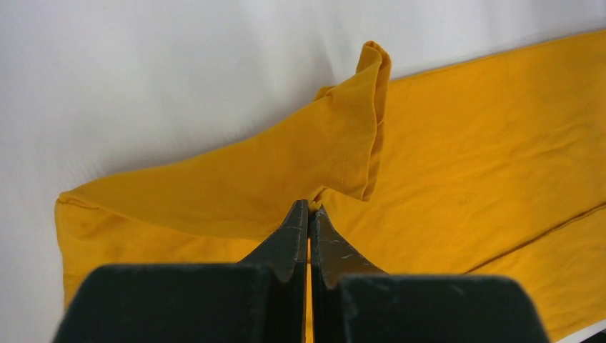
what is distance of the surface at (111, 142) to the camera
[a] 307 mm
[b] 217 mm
[b] 217 mm

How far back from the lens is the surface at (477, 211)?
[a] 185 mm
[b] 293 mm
[b] 293 mm

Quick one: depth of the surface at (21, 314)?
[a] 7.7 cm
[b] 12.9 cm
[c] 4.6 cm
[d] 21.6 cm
[d] 21.6 cm

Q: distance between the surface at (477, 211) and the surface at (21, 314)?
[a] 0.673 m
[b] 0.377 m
[b] 0.377 m

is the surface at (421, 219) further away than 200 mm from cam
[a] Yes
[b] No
[a] Yes

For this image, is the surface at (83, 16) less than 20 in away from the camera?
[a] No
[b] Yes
[b] Yes

